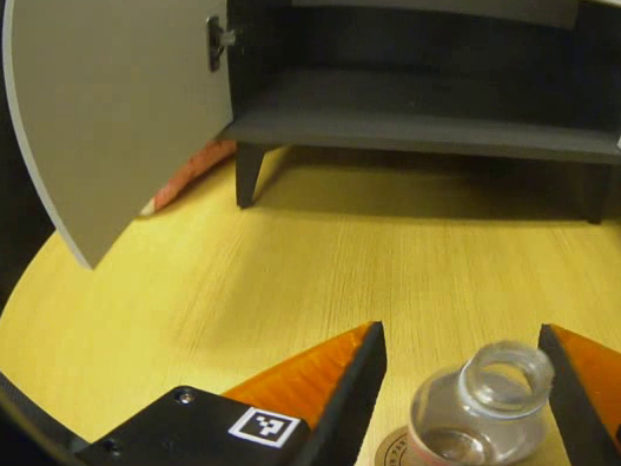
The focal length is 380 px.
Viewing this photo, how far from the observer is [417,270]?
361 millimetres

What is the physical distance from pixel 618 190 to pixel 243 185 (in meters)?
0.52

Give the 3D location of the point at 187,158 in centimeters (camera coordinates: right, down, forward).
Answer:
(-11.5, -6.7, 32.5)

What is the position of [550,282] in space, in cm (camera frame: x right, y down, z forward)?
(23.0, 6.5, 31.7)

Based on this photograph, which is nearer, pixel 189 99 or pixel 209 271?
pixel 189 99

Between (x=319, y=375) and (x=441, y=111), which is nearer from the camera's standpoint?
(x=319, y=375)

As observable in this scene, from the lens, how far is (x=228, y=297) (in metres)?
0.37

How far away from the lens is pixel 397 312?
0.33 meters

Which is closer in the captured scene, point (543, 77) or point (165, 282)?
point (165, 282)

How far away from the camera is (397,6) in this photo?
46.0 cm

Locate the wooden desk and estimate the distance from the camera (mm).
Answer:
[375, 263], 378 mm

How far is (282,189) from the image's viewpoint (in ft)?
1.61

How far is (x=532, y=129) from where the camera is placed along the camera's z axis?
339mm

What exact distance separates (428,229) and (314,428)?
1.136ft

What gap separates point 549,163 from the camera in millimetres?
467

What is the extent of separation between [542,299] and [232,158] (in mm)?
465

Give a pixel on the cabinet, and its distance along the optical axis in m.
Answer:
(435, 38), 0.477 m

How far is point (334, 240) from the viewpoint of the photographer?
0.41 meters

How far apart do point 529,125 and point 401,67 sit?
0.25m
